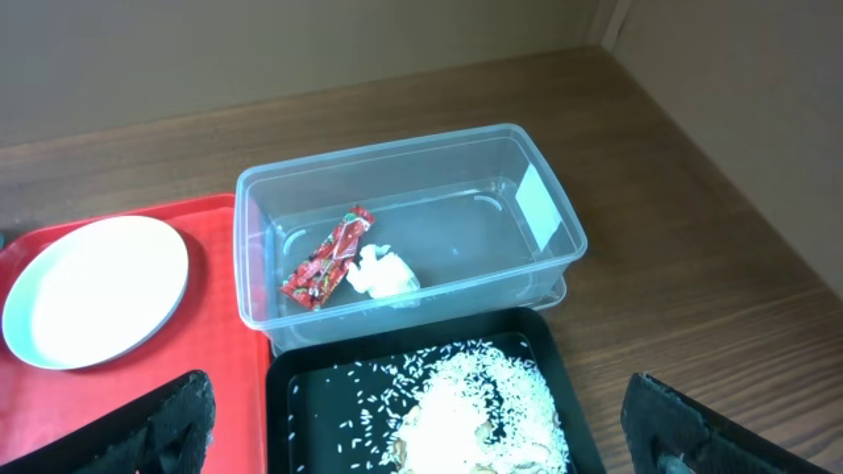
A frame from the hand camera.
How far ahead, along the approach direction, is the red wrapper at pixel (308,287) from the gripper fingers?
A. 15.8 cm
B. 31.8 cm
B
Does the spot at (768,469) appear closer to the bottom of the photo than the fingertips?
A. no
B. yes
B
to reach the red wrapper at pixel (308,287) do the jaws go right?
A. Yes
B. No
B
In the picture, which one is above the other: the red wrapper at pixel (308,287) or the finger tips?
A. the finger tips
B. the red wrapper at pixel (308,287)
B
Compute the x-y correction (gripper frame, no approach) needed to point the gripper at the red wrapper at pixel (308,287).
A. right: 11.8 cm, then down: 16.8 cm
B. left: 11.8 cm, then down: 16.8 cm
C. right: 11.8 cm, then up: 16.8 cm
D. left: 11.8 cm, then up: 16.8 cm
B
